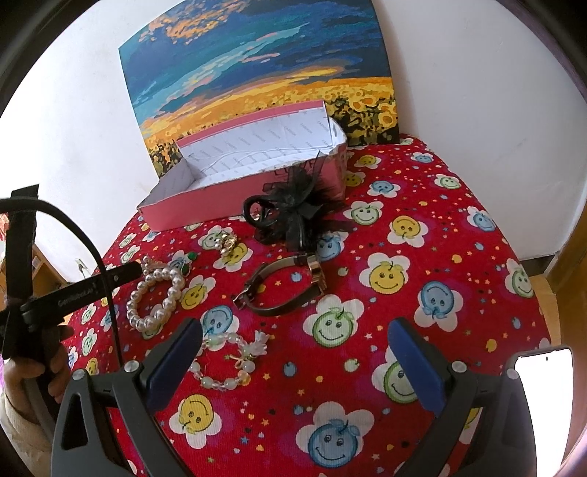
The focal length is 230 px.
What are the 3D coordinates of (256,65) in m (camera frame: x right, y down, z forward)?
(-0.062, -0.309, 0.270)

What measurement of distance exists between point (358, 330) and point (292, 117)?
318mm

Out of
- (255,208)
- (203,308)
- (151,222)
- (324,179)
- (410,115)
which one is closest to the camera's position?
(203,308)

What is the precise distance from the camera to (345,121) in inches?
12.58

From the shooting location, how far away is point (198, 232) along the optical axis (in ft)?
0.847

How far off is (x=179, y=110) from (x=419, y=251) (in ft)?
1.489

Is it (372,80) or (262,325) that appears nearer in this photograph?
(262,325)

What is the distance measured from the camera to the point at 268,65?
269mm

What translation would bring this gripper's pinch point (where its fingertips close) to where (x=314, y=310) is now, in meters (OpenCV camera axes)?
(0.013, 0.003, 0.024)

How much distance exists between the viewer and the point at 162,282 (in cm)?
21.6

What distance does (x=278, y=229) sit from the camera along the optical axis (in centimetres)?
19.5

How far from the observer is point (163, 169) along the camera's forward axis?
413mm

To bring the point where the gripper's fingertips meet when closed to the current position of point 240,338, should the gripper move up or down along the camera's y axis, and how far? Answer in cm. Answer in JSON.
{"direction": "down", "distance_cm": 2.2}

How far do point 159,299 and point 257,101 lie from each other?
33.4 cm

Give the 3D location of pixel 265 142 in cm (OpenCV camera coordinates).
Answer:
(-5.0, -19.1, 34.9)

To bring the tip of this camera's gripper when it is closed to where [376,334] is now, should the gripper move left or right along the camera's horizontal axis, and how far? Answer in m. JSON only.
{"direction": "right", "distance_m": 0.050}

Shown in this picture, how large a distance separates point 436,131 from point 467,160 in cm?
10.2

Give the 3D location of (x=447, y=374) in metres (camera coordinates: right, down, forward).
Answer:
(0.054, 0.043, 0.058)

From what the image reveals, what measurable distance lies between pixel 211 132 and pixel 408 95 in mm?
367

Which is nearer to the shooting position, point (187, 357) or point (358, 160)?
point (187, 357)

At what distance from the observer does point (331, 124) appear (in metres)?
0.300

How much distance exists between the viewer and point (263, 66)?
0.886 ft

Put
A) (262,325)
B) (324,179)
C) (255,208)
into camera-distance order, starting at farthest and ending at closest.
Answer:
(255,208) > (324,179) > (262,325)

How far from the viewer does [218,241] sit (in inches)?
8.91

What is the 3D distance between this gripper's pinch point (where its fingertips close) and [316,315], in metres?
0.026

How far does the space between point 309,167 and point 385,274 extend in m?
0.124

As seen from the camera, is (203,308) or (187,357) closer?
(187,357)
